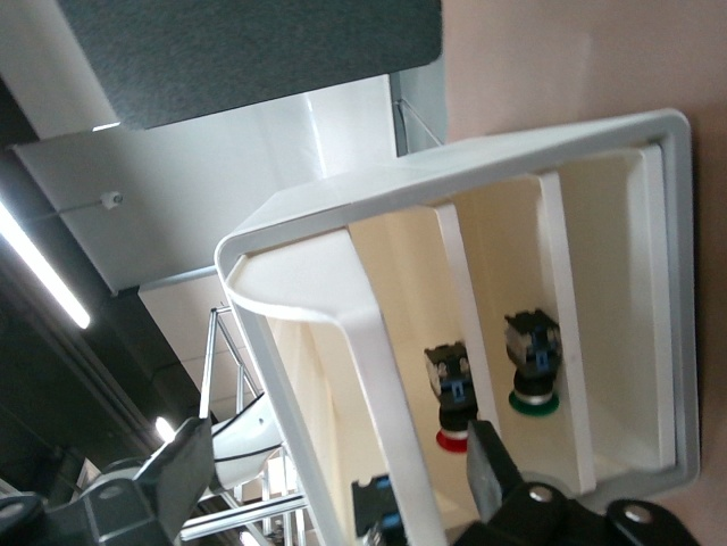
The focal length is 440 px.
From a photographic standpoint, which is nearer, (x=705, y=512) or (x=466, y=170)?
(x=466, y=170)

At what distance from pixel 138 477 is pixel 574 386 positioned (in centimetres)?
28.7

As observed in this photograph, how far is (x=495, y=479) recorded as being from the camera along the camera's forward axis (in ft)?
0.381

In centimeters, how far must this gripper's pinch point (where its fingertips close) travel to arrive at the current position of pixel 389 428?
2.4

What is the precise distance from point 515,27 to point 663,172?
9.86 inches

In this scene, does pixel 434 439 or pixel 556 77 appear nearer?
pixel 434 439

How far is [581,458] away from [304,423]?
0.211m

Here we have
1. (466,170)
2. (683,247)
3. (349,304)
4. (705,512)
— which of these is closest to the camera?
(349,304)

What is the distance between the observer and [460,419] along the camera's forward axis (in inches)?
13.01

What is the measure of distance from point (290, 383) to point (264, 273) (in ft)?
0.308

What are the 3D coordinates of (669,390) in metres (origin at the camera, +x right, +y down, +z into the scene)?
(0.222, 0.083, 0.320)

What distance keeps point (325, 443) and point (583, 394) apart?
19.8cm

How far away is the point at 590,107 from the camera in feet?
1.169

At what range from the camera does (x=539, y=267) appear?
0.314 meters

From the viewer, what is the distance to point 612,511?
9.8cm

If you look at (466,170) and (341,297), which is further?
(466,170)

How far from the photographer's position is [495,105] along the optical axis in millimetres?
527

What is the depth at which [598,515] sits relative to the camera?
0.105 m

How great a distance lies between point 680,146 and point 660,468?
244mm

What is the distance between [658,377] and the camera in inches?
12.56

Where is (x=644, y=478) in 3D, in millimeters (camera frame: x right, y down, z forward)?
(219, 158, 344)

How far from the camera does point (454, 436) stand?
0.335 metres

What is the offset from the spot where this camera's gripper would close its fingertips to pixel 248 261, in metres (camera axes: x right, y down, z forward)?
(-0.057, -0.072, 0.085)

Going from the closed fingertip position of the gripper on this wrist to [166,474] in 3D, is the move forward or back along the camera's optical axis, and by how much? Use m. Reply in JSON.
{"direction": "back", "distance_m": 0.049}

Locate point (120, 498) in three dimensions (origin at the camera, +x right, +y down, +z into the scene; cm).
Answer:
(-5.7, 5.2, 10.2)

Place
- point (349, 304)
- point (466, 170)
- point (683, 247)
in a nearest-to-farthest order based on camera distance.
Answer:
point (349, 304)
point (466, 170)
point (683, 247)

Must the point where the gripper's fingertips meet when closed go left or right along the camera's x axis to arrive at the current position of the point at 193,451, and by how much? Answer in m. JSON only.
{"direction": "left", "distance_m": 0.043}
